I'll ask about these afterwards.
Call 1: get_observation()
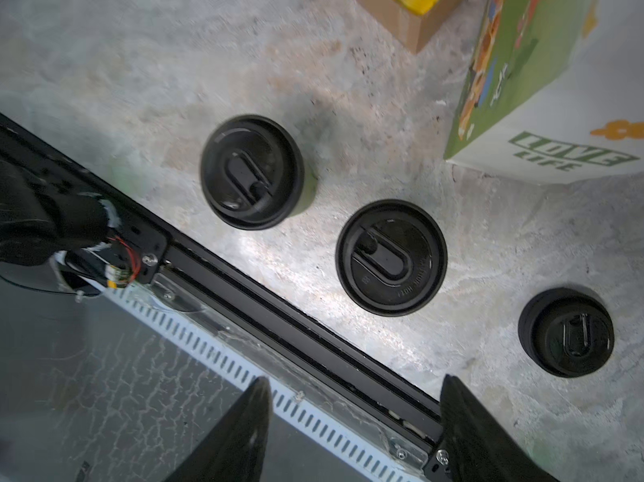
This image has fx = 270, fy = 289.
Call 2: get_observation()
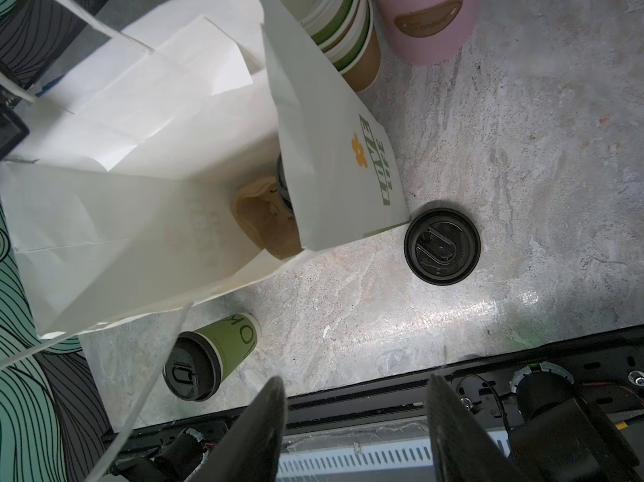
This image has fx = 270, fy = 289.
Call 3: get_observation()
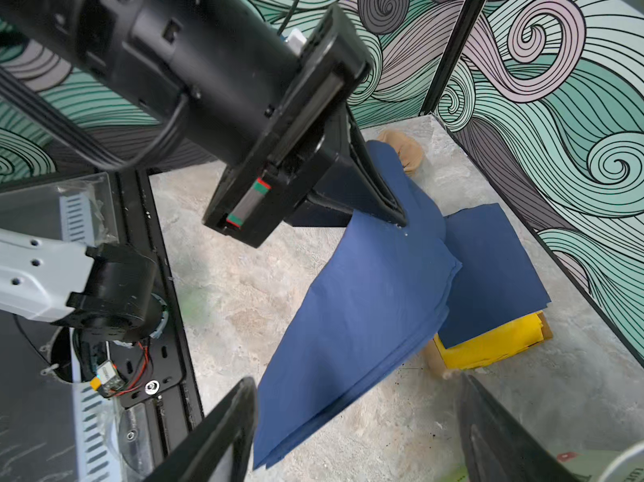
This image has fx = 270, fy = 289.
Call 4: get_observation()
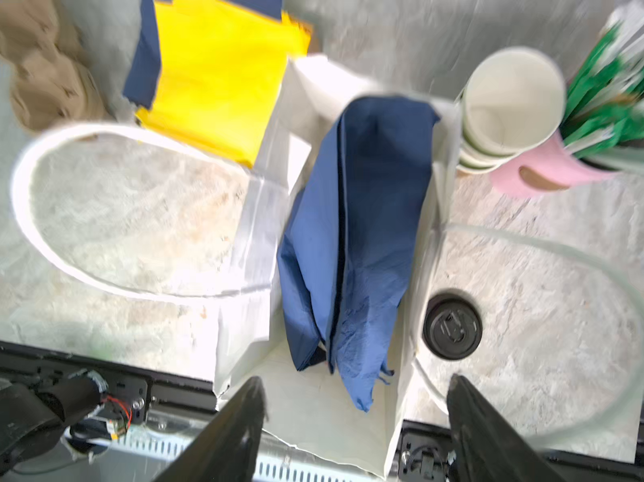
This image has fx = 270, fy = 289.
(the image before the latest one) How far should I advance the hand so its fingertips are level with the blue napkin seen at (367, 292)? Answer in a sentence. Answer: The approach-axis offset between the TCP and the blue napkin seen at (367, 292) is 2 inches.
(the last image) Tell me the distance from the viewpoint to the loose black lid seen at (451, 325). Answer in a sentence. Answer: The range from the camera to the loose black lid seen at (451, 325) is 15 inches.
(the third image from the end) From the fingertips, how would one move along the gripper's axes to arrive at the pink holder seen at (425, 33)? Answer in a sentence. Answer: To touch the pink holder seen at (425, 33), the robot must shift its gripper 3 inches right, 5 inches up and 10 inches forward.
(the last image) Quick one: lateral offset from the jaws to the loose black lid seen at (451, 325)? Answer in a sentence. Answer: Taken left-right from the claw, the loose black lid seen at (451, 325) is located 6 inches right.
